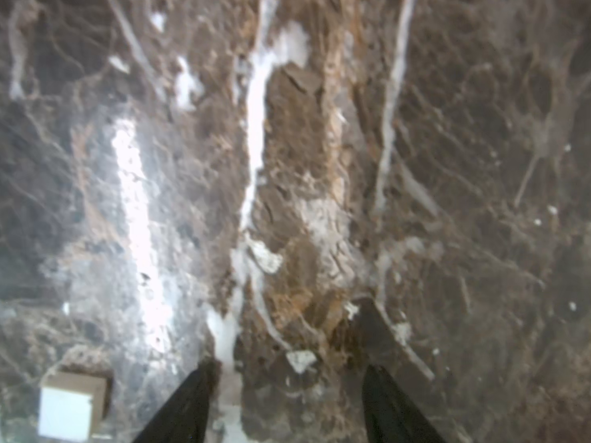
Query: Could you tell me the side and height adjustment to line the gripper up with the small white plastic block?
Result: Correction is 7.7 cm left and 0.4 cm down.
